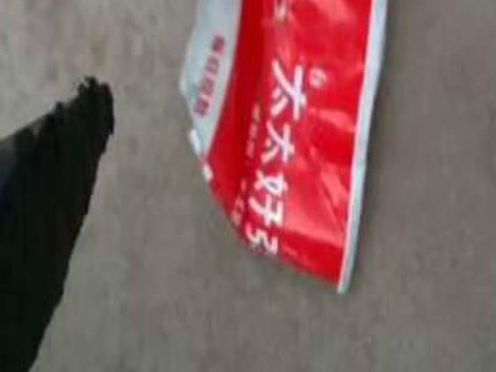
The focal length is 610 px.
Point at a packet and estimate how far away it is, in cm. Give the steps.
Position in the image: (292, 74)
Edge pixels: (183, 63), (378, 89)
Size in pixels = sqrt((378 - 183)**2 + (89 - 63)**2) = 197 px
Physical size ~ 9.5 cm
Distance = focal length * physical size / size in pixels = 610 * 9.5 / 197 = 29.4 cm
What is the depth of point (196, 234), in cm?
34.0
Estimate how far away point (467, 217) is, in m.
0.28
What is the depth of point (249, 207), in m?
0.31
